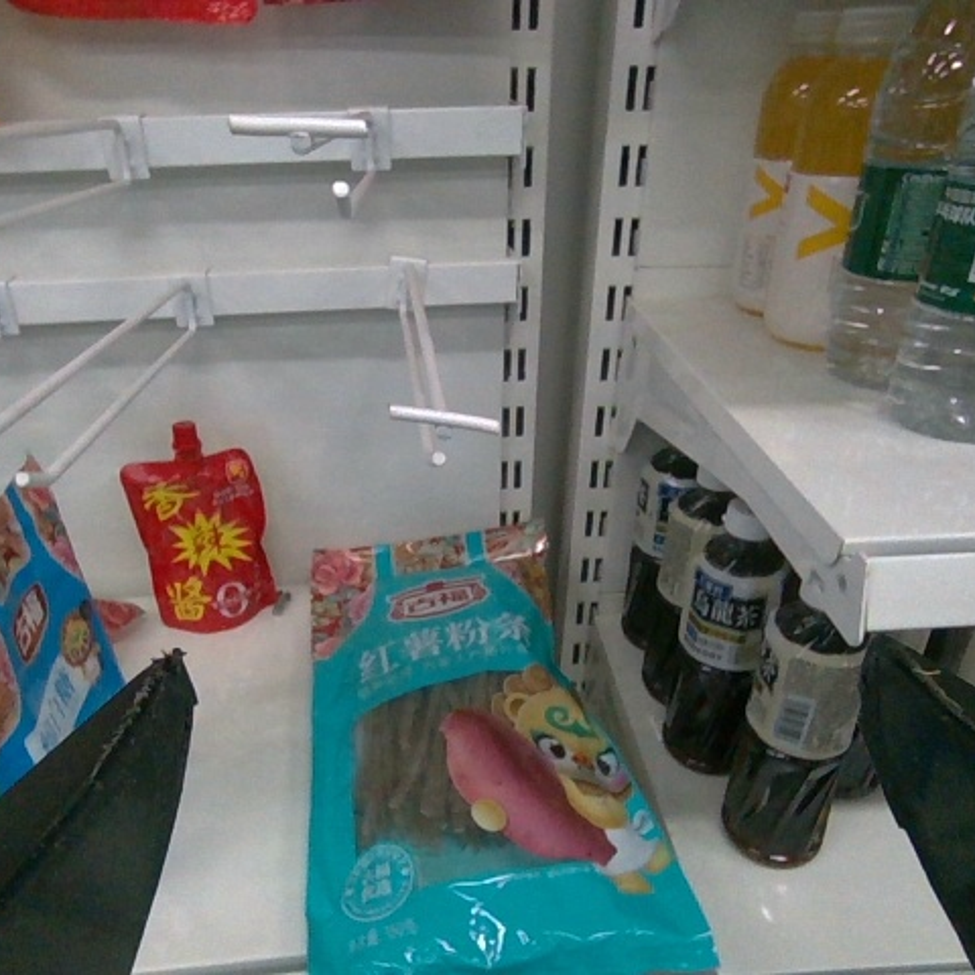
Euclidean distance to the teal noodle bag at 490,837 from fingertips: 0.371 m
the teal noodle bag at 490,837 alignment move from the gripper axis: 0.017 m right, 0.303 m down
